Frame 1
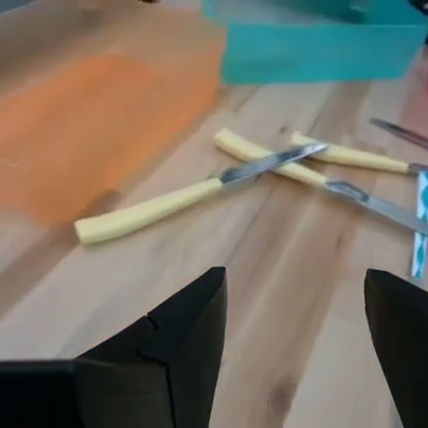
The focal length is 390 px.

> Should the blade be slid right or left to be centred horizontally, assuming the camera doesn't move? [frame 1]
left
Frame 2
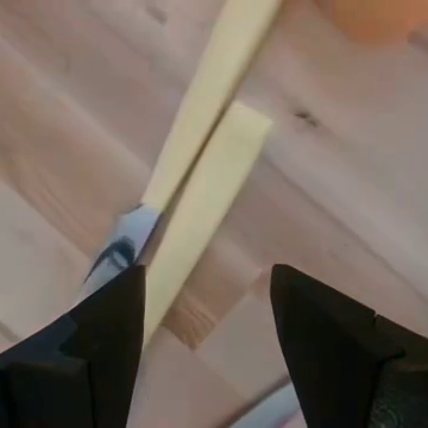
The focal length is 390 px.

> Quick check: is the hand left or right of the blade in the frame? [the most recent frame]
right
